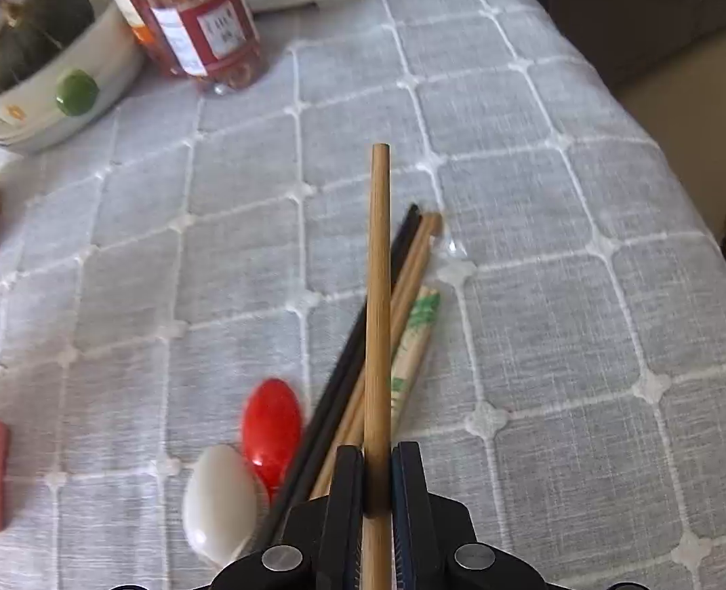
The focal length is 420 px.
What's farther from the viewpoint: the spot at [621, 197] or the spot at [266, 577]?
The spot at [621, 197], it's more distant.
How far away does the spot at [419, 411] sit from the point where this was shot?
0.201 metres or so.
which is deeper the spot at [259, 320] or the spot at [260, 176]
That would be the spot at [260, 176].
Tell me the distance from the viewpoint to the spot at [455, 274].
Approximately 0.228 metres.
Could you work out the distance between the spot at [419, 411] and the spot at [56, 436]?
I get 0.196 metres.
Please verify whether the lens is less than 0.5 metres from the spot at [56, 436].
yes
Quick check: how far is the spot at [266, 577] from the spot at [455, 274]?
Approximately 0.176 metres.
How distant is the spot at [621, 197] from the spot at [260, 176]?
My estimate is 0.201 metres.
